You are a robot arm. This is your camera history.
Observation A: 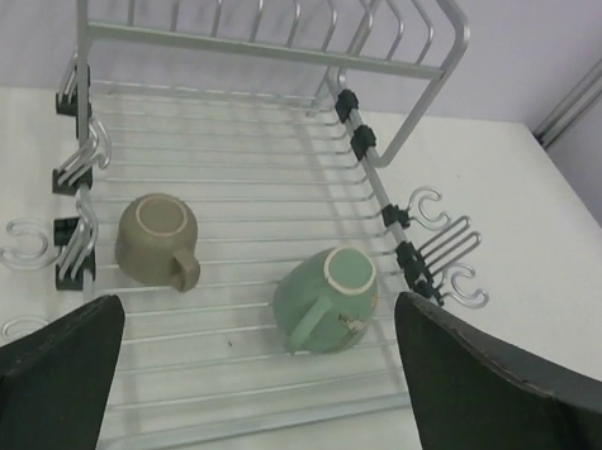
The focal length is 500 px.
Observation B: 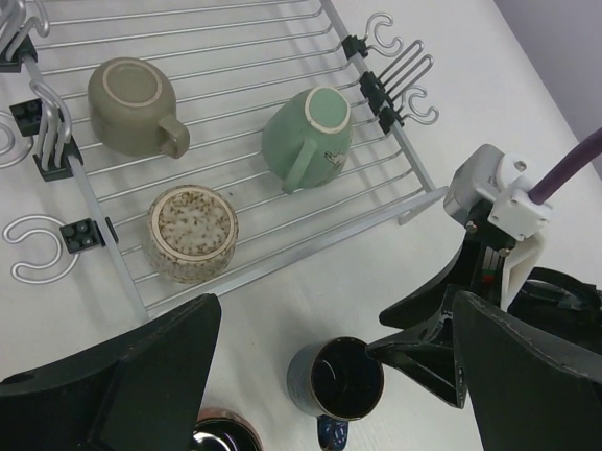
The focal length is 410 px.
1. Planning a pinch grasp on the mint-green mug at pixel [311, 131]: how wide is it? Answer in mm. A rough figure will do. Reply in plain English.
It measures about 88 millimeters.
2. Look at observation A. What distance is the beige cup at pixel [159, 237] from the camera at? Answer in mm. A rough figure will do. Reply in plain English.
375 millimeters from the camera.
